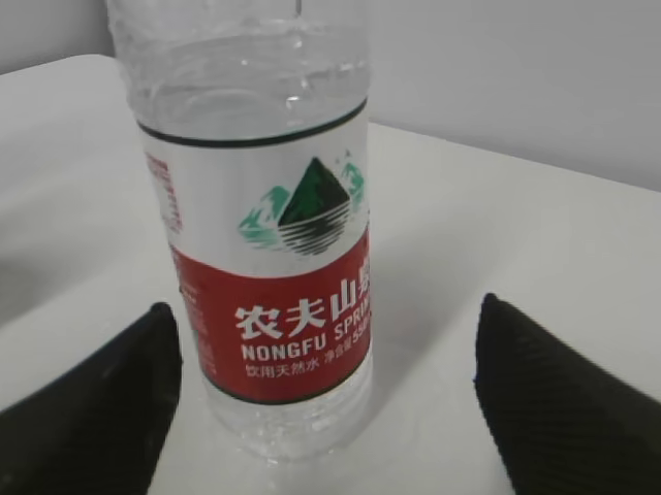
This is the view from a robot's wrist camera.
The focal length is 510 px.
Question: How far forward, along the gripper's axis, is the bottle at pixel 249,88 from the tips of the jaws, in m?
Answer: approx. 0.016 m

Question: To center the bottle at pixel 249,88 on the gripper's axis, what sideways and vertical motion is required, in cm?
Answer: 1.7 cm to the left, then 5.5 cm up

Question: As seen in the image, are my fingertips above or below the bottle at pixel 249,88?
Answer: below

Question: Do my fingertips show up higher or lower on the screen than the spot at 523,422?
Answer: higher

